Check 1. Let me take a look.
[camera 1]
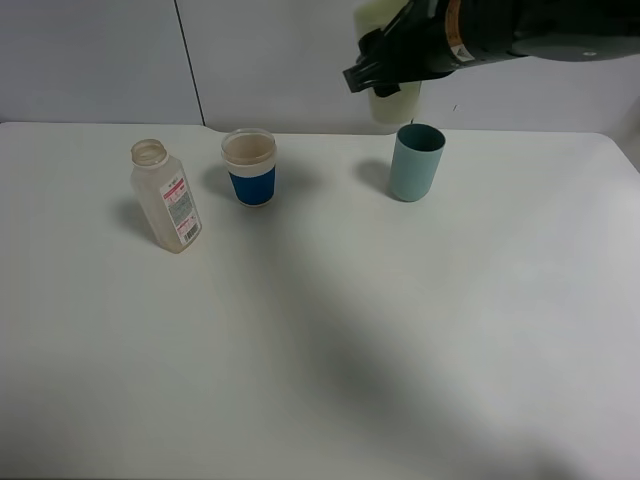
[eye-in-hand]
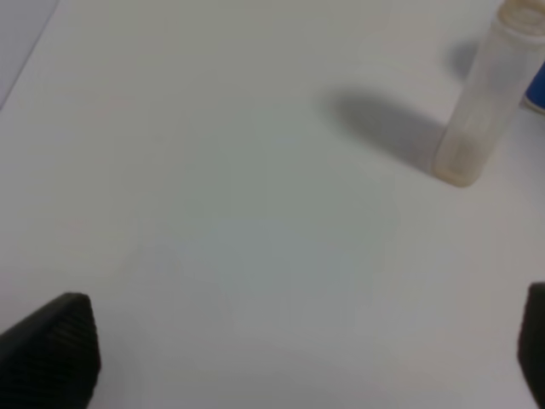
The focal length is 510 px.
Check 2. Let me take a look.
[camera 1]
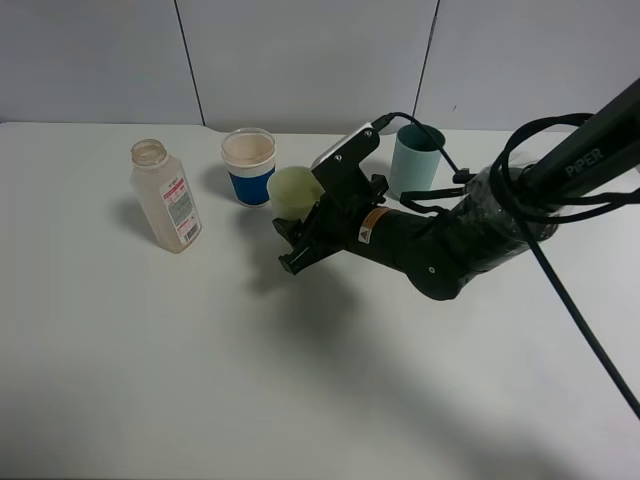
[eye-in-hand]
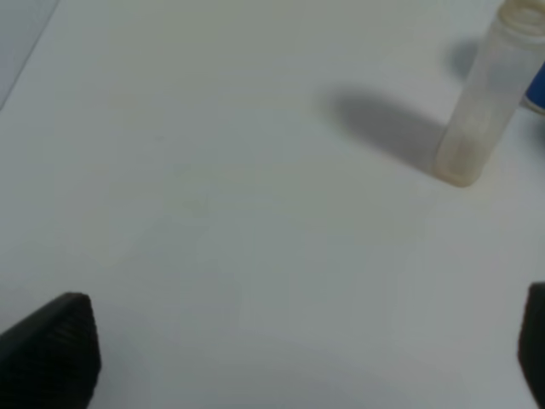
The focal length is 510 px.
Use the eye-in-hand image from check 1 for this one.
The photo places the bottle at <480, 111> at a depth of 38.2 cm.
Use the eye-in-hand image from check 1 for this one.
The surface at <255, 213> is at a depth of 41.0 cm.
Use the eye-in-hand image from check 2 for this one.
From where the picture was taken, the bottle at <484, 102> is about 37.5 cm away.
